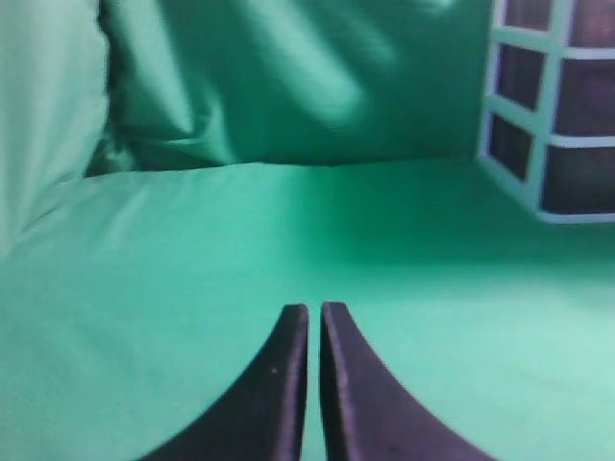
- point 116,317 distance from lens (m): 0.414
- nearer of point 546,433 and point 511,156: point 546,433
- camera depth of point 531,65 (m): 0.576
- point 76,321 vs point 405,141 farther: point 405,141
